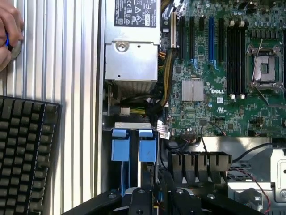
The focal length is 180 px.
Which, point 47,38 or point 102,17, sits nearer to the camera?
point 102,17

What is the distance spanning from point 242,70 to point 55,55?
38.9cm

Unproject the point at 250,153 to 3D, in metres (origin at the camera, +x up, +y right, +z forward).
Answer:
(-0.089, 0.219, 0.356)

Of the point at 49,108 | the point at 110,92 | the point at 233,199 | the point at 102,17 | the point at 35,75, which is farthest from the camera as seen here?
the point at 35,75

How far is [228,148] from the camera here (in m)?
0.366

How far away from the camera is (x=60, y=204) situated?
36.6cm

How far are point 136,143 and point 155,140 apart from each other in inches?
1.25

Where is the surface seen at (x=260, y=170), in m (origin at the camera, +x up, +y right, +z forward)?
(-0.104, 0.201, 0.296)

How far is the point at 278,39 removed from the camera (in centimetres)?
36.4

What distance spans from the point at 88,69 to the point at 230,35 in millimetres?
304

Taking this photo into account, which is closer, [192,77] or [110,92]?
[110,92]

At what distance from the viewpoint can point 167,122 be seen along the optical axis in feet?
1.152

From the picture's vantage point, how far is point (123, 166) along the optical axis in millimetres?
239

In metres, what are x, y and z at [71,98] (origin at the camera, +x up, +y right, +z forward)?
(0.025, -0.150, 0.370)

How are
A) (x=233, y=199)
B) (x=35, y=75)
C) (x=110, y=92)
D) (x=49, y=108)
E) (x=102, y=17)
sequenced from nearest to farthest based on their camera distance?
(x=102, y=17), (x=110, y=92), (x=233, y=199), (x=49, y=108), (x=35, y=75)

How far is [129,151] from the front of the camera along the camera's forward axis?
0.222 meters

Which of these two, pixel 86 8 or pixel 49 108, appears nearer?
pixel 49 108

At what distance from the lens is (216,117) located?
0.353m

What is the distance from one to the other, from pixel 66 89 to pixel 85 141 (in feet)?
0.387

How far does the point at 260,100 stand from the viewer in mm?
361

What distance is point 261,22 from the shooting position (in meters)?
0.363

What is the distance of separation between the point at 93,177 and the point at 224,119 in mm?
294

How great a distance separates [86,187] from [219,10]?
46.4cm
